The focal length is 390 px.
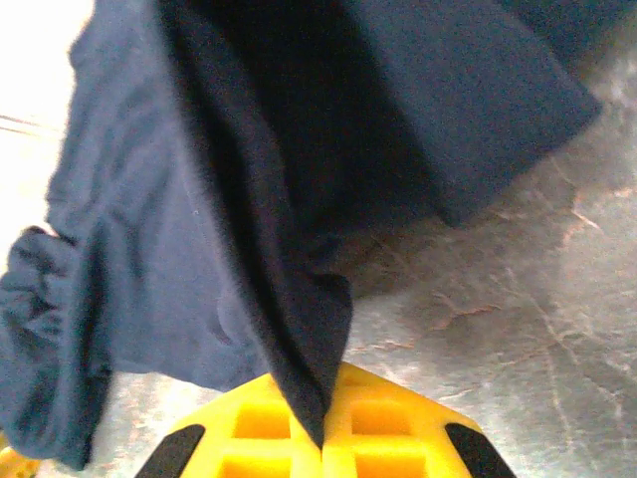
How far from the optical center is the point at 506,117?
0.098m

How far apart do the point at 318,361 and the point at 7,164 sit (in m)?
0.828

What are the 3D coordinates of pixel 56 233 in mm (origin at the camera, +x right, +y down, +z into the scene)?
(-261, -2, 377)

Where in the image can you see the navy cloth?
(249,179)

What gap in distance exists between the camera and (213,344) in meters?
0.197

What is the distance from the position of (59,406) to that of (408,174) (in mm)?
317

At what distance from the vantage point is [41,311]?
0.322 m

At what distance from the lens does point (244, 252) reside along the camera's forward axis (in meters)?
0.064

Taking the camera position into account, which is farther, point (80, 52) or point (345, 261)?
point (80, 52)

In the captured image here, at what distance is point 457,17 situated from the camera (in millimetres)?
96

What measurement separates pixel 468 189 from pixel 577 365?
0.171ft

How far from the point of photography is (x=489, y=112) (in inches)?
3.88

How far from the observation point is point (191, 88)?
0.061 meters

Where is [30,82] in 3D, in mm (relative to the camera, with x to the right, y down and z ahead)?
(-462, -243, 610)

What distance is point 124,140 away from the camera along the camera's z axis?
0.290 meters

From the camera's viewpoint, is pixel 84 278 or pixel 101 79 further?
pixel 101 79

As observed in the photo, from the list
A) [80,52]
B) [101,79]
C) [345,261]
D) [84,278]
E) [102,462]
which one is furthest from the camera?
[80,52]

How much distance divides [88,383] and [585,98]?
0.334 m
